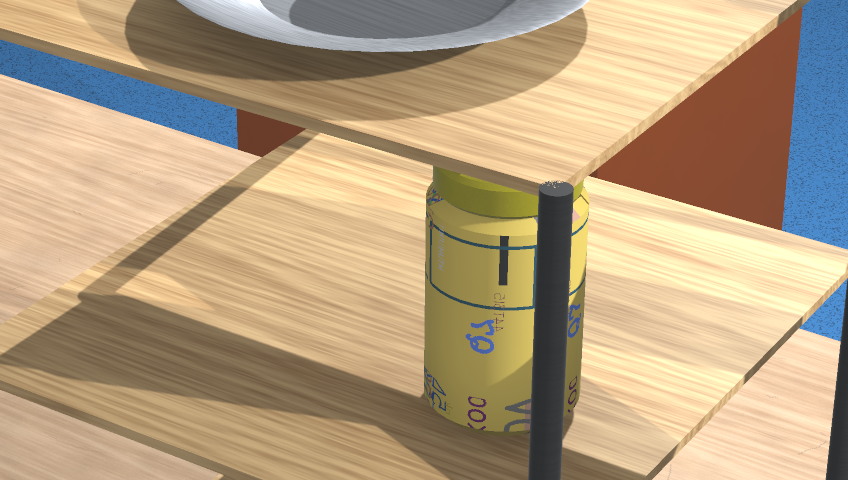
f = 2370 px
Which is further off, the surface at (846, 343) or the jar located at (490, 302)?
the surface at (846, 343)
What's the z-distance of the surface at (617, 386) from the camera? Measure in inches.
around 40.0 inches
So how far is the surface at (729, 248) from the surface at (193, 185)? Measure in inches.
around 20.5 inches
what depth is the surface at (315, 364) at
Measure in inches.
around 40.5 inches
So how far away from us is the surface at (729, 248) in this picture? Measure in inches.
around 44.3 inches
